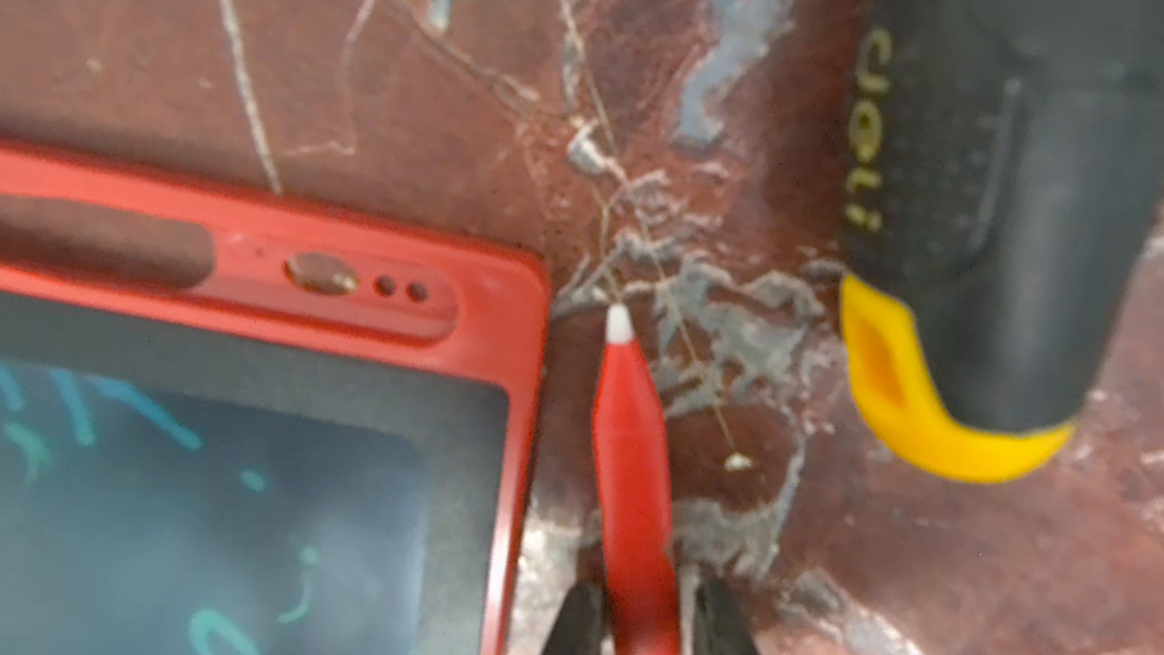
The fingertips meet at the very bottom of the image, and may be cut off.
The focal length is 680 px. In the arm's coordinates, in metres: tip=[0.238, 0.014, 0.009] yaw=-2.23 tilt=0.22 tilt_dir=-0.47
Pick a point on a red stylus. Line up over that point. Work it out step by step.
Red stylus: at (628, 416)
Where the gripper would land: (645, 619)
Error right in the picture ≈ -0.002 m
Error up in the picture ≈ 0.031 m
Picture right, in the arm's axes = (cos(yaw), sin(yaw)) = (cos(-2.23), sin(-2.23)) = (-0.612, -0.790)
Picture up, in the arm's axes = (-sin(yaw), cos(yaw)) = (0.790, -0.612)
Move = error right * picture right + error up * picture up = -0.002 * (-0.612, -0.790) + 0.031 * (0.790, -0.612) = (0.026, -0.017) m
New position = tip + move = (0.238, 0.014) + (0.026, -0.017) = (0.264, -0.003) m
Distance to move = sqrt(0.026^2 + (-0.017)^2) = 0.031 m
Lined up already (within 0.02 m)? 0.031 >= 0.02, so no
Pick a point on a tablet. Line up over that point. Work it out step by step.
Tablet: at (107, 554)
Where the gripper would land: (645, 619)
Error right in the picture ≈ -0.075 m
Error up in the picture ≈ 0.008 m
Picture right, in the arm's axes = (cos(yaw), sin(yaw)) = (cos(-2.23), sin(-2.23)) = (-0.612, -0.790)
Picture up, in the arm's axes = (-sin(yaw), cos(yaw)) = (0.790, -0.612)
Move = error right * picture right + error up * picture up = -0.075 * (-0.612, -0.790) + 0.008 * (0.790, -0.612) = (0.052, 0.054) m
New position = tip + move = (0.238, 0.014) + (0.052, 0.054) = (0.290, 0.068) m
Distance to move = sqrt(0.052^2 + 0.054^2) = 0.075 m
Lined up already (within 0.02 m)? 0.075 >= 0.02, so no
